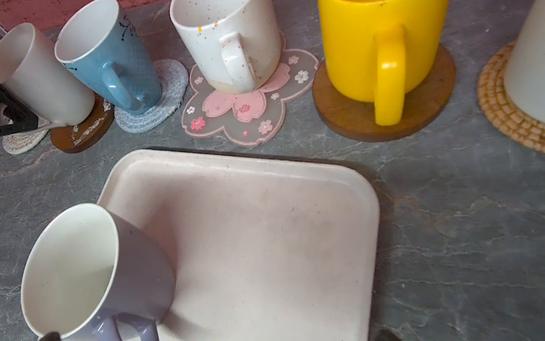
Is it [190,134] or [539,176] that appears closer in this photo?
[539,176]

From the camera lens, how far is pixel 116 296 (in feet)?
0.610

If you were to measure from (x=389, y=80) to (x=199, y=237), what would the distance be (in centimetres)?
18.6

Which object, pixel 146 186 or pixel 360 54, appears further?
pixel 146 186

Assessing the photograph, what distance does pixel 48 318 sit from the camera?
19.2 cm

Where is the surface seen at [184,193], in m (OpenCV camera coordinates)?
(-0.090, 0.021, 0.302)

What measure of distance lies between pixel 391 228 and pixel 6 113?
38.1cm

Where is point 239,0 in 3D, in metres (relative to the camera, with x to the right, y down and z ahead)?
(-0.037, -0.164, 0.325)

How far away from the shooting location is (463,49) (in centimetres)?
30.4

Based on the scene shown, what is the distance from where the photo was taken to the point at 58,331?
0.617 ft

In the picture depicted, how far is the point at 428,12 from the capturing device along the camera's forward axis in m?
0.213

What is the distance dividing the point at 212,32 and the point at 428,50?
0.160m

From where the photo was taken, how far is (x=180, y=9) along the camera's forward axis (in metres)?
0.294

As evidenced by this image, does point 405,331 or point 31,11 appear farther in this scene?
point 31,11

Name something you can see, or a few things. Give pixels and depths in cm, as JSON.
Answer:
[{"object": "plain white cup", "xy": [42, 71], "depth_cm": 29.5}, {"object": "brown disc coaster", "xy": [86, 129], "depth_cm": 37.3}]

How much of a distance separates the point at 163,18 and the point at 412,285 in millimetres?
447

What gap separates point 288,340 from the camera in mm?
227

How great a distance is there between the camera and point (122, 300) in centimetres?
19.2
